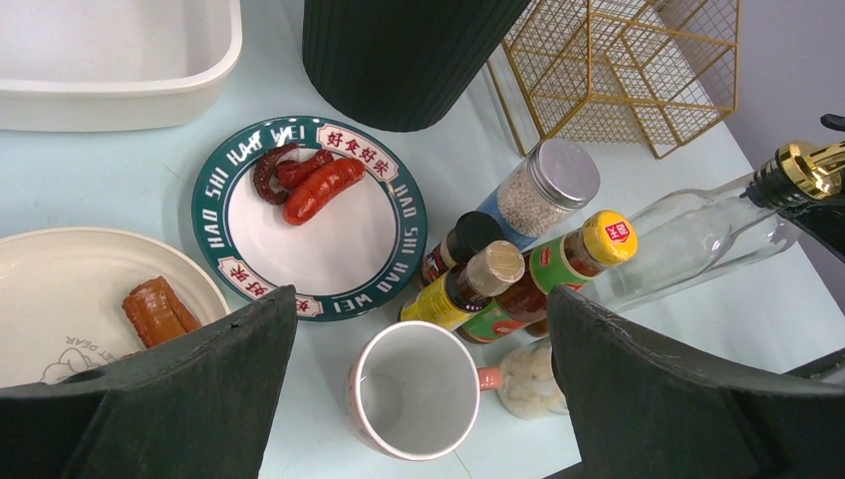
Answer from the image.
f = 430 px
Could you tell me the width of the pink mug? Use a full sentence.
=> The pink mug measures 3.3 inches across.
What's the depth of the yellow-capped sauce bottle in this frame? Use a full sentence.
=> The camera's distance to the yellow-capped sauce bottle comes out to 9.7 inches.
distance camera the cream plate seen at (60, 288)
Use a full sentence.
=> The cream plate seen at (60, 288) is at a depth of 11.5 inches.
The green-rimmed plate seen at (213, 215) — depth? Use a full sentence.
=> The range from the camera to the green-rimmed plate seen at (213, 215) is 13.6 inches.
